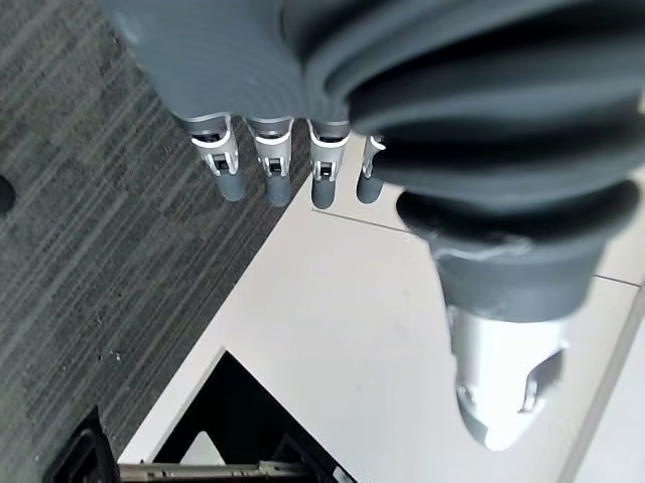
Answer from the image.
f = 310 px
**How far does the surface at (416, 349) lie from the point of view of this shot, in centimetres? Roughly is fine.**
That's 48cm.

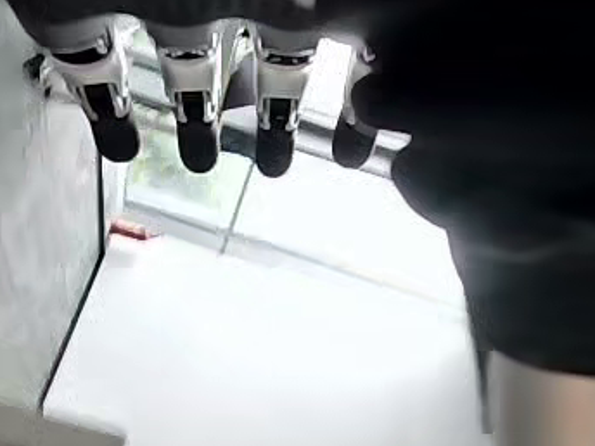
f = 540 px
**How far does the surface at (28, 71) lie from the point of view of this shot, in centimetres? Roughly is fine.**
That's 136cm.

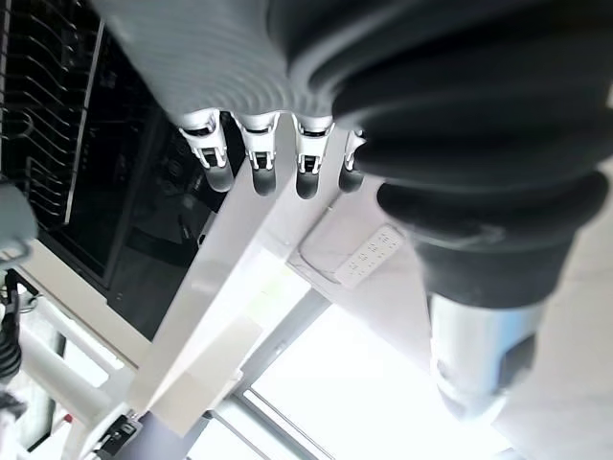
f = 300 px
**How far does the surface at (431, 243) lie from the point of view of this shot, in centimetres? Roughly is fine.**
That's 7cm.

